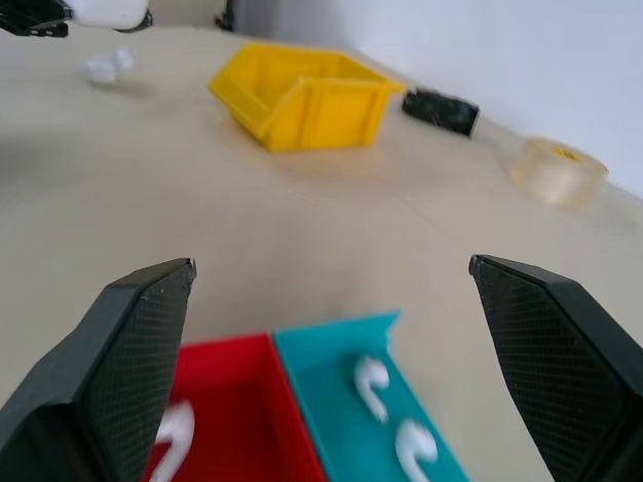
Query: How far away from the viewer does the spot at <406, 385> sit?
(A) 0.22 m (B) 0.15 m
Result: A
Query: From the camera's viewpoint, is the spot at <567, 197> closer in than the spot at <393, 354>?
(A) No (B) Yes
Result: A
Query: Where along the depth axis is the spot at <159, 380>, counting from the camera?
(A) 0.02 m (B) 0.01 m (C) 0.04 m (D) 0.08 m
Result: D
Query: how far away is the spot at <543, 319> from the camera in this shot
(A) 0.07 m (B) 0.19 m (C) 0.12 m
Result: A
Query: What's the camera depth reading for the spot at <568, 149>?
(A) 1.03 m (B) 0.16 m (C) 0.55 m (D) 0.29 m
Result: C
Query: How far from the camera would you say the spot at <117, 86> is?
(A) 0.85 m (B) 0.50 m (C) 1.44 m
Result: B
